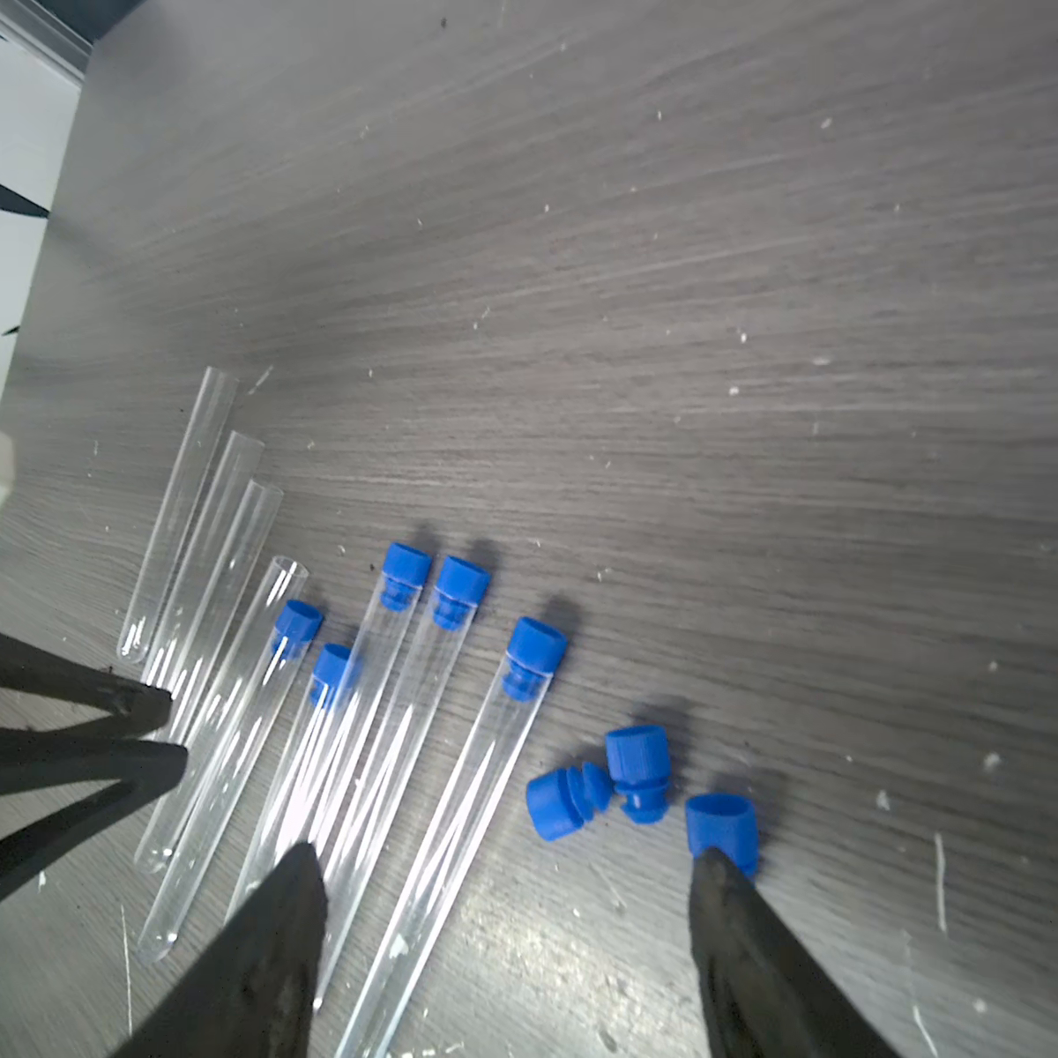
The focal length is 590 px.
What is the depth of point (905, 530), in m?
0.14
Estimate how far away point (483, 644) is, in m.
0.20
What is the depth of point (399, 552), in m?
0.21
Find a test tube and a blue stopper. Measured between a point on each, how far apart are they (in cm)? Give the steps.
Test tube: pixel (510, 707), depth: about 18.6 cm
Blue stopper: pixel (721, 813), depth: about 13.6 cm
Difference in the image plane: about 5.1 cm
Depth difference = 18.6 - 13.6 = 5.0 cm
Distance = sqrt(difference in the image plane^2 + depth difference^2) = sqrt(5.1^2 + 5.0^2) = 7.1 cm
